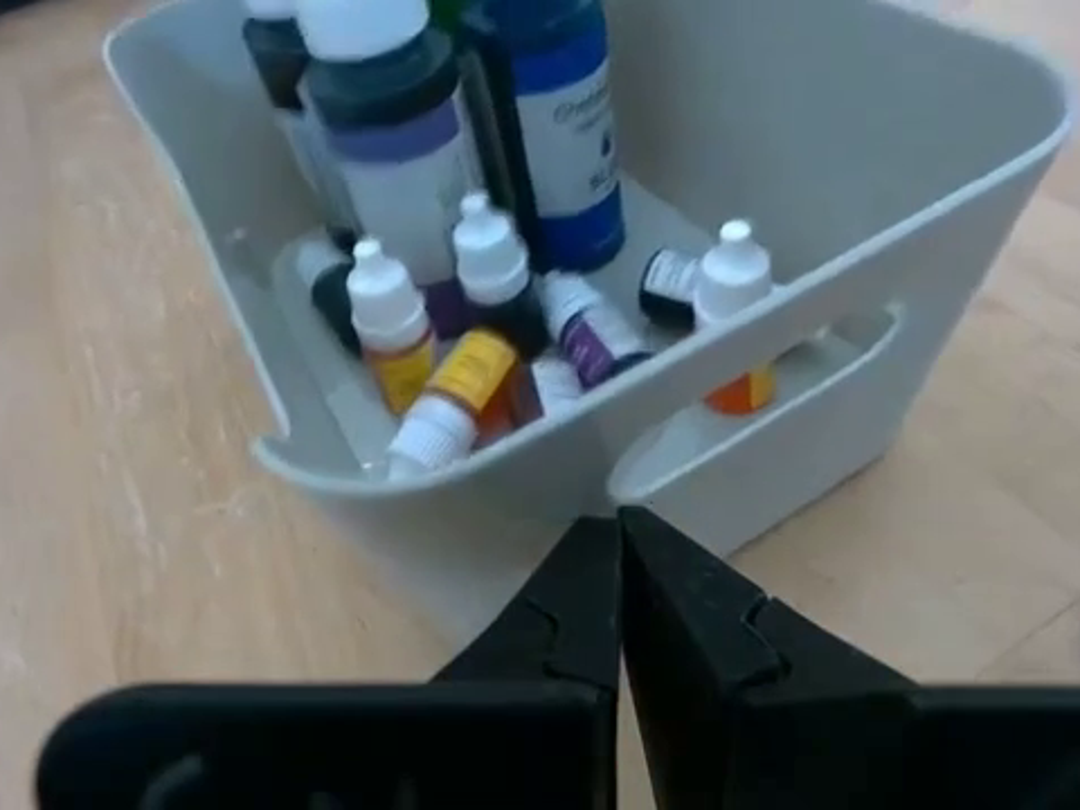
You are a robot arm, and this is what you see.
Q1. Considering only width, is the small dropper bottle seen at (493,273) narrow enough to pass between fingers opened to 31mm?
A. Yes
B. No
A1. A.

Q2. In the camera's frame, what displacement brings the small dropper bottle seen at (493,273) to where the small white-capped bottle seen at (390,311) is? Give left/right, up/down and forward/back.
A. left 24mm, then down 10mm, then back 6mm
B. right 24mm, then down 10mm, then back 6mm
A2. A.

